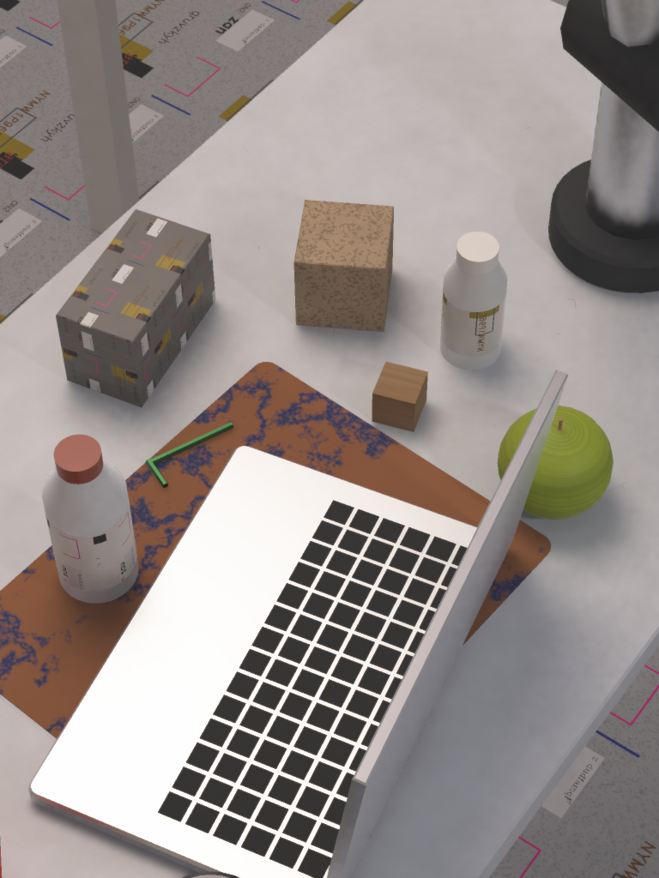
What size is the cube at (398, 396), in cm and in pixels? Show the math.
Physical size ≈ 4.4 cm
Edge pixels: (391, 426), (406, 367)
Apparent size = √((406 - 391)² + (426 - 367)²) = 61 px
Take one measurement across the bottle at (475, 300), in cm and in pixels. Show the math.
Physical size ≈ 4.4 cm
Edge pixels: (443, 298), (504, 303)
Apparent size = √((504 - 443)² + (303 - 298)²) = 61 px
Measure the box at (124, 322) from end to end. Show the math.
Physical size ≈ 14.1 cm
Edge pixels: (82, 385), (190, 227)
Apparent size = √((190 - 82)² + (385 - 227)²) = 191 px
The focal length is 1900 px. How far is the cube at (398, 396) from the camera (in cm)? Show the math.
Depth = focal length · physical size / apparent size = 1900 · 4.4 / 61 = 137.0 cm
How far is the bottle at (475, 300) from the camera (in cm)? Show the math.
Depth = focal length · physical size / apparent size = 1900 · 4.4 / 61 = 137.0 cm
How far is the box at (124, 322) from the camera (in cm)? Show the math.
Depth = focal length · physical size / apparent size = 1900 · 14.1 / 191 = 140.3 cm
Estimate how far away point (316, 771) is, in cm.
118.8
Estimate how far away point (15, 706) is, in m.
1.235
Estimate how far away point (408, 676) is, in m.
1.018
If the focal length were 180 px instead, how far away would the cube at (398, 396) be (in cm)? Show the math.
Depth = focal length · physical size / apparent size = 180 · 4.4 / 61 = 13.0 cm
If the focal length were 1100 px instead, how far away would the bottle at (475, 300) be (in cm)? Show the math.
Depth = focal length · physical size / apparent size = 1100 · 4.4 / 61 = 79.3 cm
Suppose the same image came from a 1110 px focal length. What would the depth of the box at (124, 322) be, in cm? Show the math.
Depth = focal length · physical size / apparent size = 1110 · 14.1 / 191 = 81.9 cm
